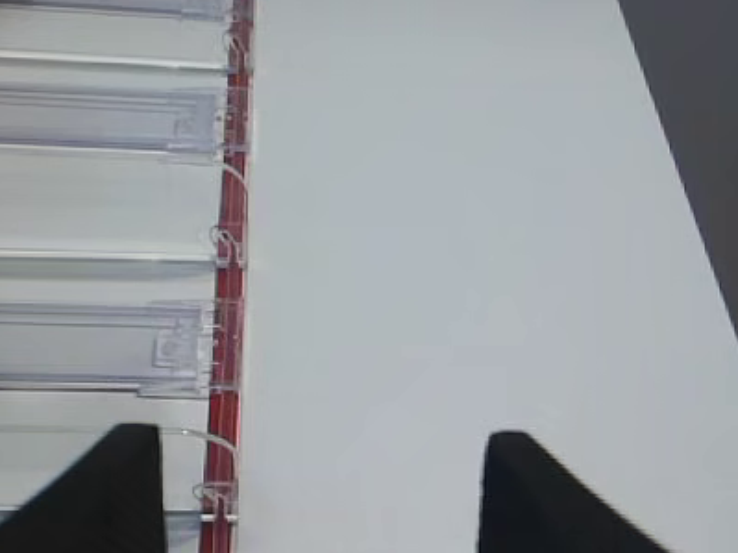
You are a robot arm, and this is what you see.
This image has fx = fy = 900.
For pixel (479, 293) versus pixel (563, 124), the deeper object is pixel (563, 124).
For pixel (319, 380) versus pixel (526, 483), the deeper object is pixel (319, 380).
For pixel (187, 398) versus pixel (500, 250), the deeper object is pixel (500, 250).
